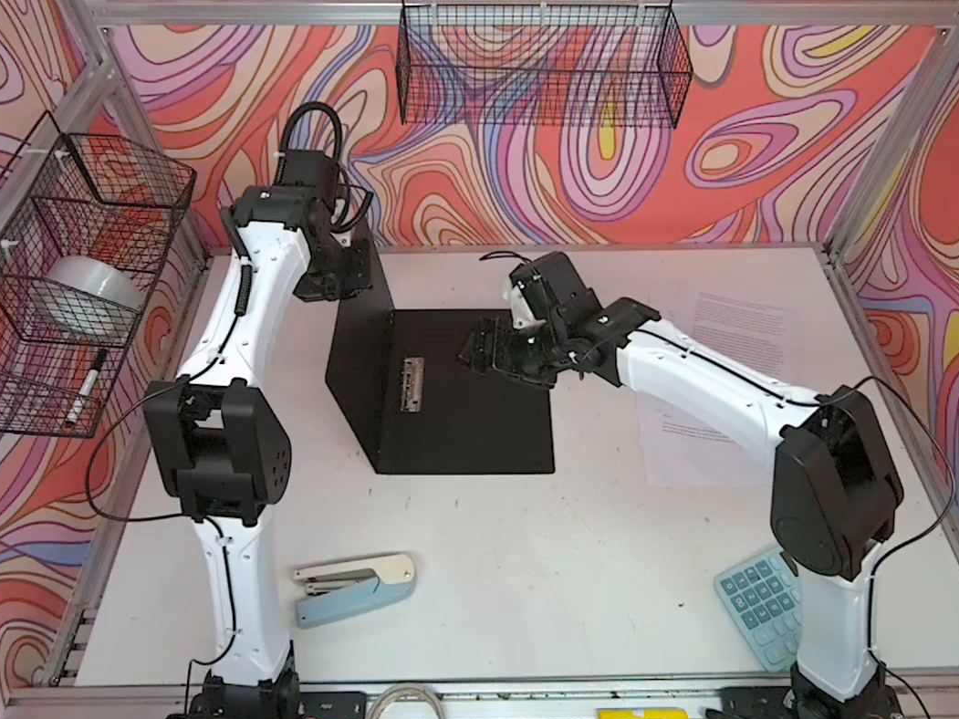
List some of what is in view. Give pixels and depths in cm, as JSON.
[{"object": "white tape roll", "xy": [101, 298], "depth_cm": 71.3}]
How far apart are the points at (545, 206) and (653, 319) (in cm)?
60.4
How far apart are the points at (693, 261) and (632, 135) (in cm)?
28.8
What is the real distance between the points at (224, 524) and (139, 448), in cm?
55.7
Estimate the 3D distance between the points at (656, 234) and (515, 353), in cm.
59.7
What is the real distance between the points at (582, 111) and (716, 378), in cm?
64.1
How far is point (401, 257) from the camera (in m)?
1.274
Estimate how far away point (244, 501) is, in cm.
56.2
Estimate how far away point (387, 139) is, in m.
1.109
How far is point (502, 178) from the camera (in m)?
1.172
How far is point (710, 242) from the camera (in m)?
1.280
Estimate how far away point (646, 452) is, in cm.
96.8
